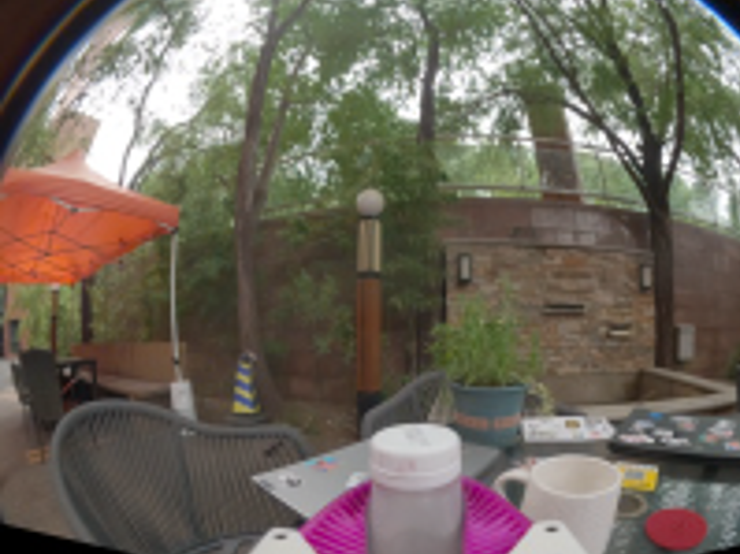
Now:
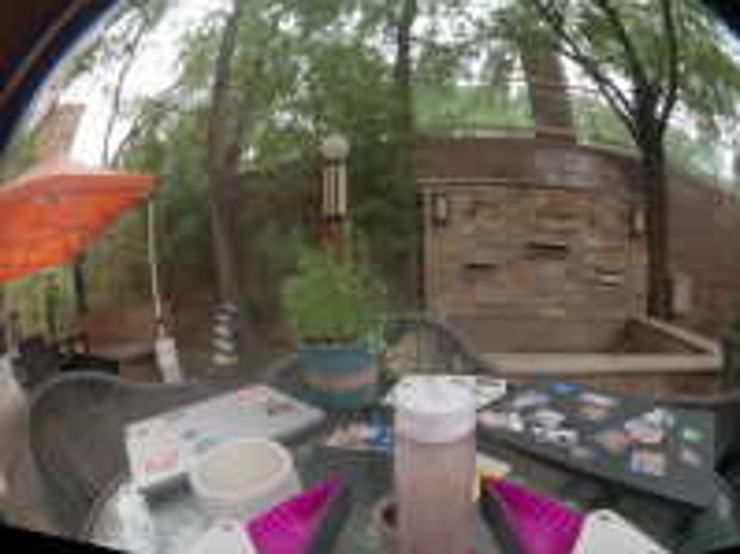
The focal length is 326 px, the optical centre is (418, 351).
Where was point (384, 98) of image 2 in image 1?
[416, 154]
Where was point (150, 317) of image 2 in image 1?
[165, 356]
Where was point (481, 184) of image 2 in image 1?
[502, 244]
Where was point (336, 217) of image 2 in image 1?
[370, 272]
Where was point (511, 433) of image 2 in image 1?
[649, 445]
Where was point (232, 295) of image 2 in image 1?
[253, 343]
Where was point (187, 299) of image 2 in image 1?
[204, 342]
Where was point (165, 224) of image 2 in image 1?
[183, 262]
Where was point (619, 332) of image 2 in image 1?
[629, 384]
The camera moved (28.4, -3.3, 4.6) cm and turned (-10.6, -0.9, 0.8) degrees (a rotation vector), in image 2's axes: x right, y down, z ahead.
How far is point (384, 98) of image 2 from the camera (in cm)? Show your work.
Same point in image 1: (416, 154)
Lens distortion: too large to triangulate
Depth by eye ~ 231.3 cm
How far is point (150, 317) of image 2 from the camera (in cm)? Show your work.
Same point in image 1: (165, 356)
Lens distortion: too large to triangulate
Depth by eye ~ 250.7 cm
